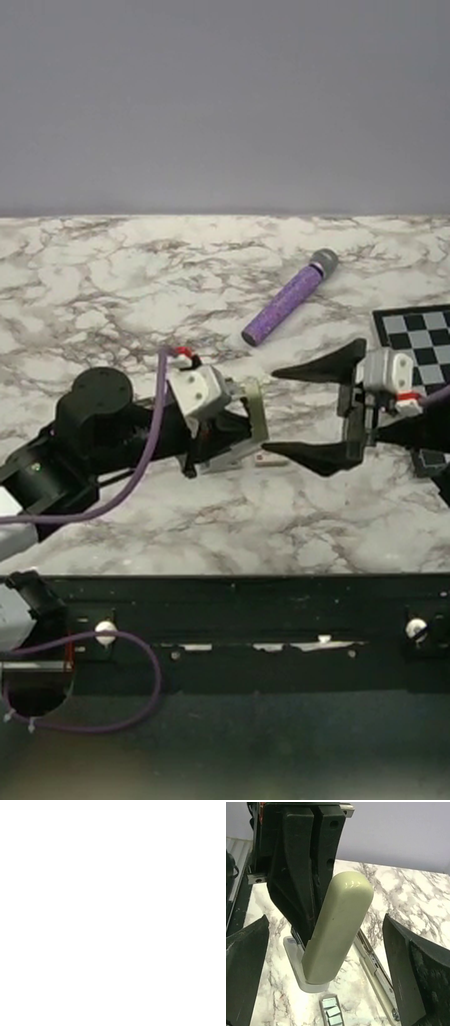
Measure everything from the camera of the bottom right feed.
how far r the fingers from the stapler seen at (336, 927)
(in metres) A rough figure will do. 0.01 m.
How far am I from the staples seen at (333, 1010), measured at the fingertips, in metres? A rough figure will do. 0.30 m.
